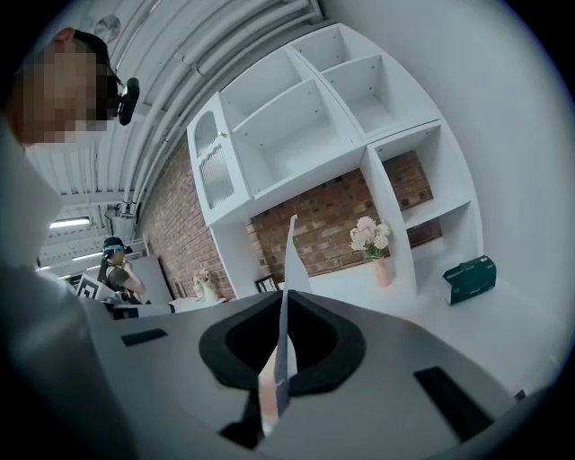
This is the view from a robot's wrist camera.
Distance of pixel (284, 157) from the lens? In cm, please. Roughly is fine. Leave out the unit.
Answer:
66
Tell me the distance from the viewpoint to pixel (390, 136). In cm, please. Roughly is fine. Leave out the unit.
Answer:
29
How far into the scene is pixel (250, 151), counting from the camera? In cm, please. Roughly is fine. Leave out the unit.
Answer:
58
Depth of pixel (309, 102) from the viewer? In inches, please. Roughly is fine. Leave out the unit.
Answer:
18
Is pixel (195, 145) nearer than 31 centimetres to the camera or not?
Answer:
no
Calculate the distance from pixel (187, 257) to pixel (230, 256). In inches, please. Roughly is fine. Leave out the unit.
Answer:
44
